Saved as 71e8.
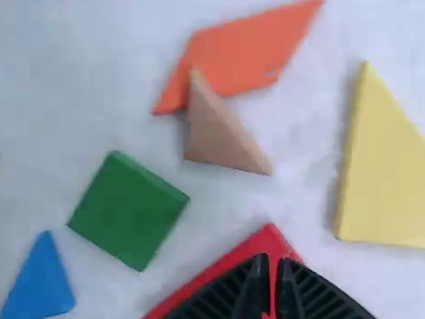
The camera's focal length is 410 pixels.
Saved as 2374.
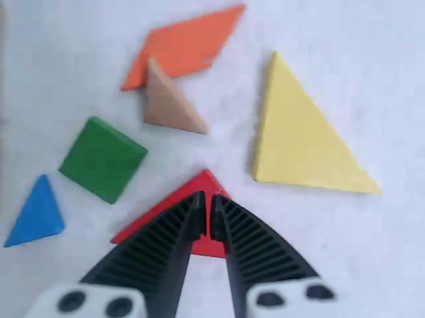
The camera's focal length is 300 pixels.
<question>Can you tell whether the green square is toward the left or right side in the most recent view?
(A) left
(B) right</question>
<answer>A</answer>
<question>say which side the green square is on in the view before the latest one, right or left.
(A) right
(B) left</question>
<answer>B</answer>
